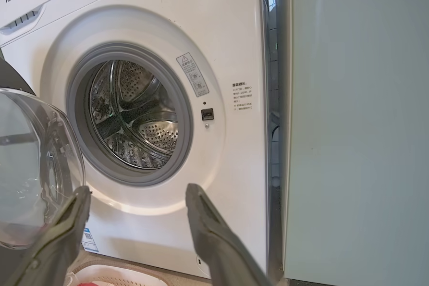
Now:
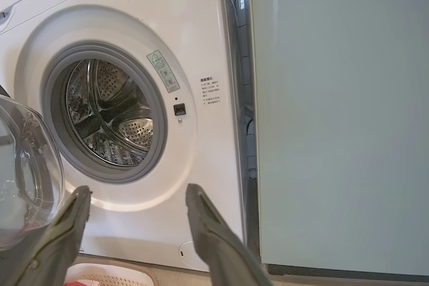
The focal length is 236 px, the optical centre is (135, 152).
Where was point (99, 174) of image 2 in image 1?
[119, 175]
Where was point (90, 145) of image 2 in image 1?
[110, 146]
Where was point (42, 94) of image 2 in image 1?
[68, 94]
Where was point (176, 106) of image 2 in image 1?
[203, 111]
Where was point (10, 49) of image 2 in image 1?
[38, 47]
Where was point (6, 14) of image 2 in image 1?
[35, 13]
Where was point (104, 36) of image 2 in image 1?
[133, 37]
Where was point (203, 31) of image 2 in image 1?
[238, 35]
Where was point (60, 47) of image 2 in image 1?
[87, 47]
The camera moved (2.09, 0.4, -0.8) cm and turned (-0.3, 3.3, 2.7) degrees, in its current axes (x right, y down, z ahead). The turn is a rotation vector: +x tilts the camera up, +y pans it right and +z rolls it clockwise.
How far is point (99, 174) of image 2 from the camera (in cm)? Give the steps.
Match in image 1: (119, 175)
Lens distortion: small
Without the rotation = (119, 175) rotated by (0.3, -3.3, -2.7) degrees = (106, 175)
Disparity in x = 106 - 99 = 7 px, too small to triangulate
Estimated depth ≈ 64.1 cm
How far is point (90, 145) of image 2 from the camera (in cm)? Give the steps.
Match in image 1: (110, 146)
Lens distortion: small
Without the rotation = (110, 146) rotated by (0.3, -3.3, -2.7) degrees = (96, 146)
Disparity in x = 96 - 90 = 6 px, too small to triangulate
Estimated depth ≈ 70.7 cm
